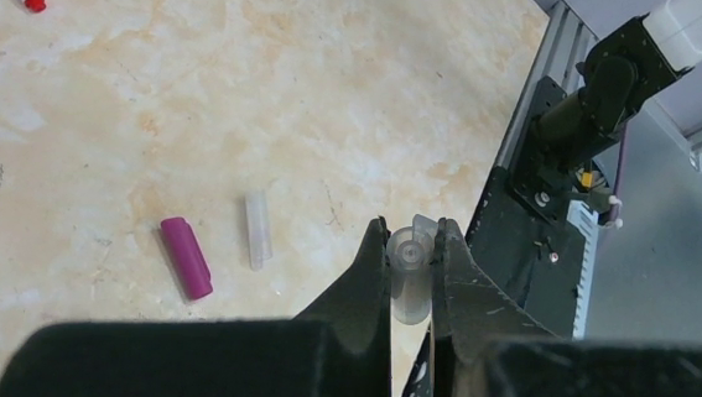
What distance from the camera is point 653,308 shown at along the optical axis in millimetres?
495

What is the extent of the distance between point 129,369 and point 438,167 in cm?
39.8

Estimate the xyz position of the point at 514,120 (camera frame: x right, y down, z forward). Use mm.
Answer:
(162, -77, 511)

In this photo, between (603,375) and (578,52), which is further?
(578,52)

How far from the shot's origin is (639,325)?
47.0cm

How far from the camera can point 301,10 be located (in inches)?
16.19

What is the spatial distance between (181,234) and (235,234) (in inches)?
1.35

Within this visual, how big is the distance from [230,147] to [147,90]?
5.5 cm

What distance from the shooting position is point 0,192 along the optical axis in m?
0.26

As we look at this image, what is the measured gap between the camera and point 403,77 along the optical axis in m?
0.45

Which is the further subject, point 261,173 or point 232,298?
point 261,173

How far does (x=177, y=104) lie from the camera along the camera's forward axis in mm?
321

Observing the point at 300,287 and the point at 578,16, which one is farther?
the point at 578,16

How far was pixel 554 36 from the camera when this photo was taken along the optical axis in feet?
2.13

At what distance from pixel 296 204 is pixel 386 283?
0.24 m

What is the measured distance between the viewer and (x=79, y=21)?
30.9 centimetres

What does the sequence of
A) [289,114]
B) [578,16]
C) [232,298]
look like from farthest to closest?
1. [578,16]
2. [289,114]
3. [232,298]

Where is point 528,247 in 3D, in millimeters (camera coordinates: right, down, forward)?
(147, 41, 432)

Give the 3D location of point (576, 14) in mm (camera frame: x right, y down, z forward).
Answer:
(322, -264, 716)

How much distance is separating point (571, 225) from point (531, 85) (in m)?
0.17

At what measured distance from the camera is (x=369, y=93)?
1.360 feet

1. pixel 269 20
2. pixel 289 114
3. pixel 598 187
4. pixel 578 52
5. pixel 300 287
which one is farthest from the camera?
pixel 578 52

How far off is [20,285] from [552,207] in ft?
1.28
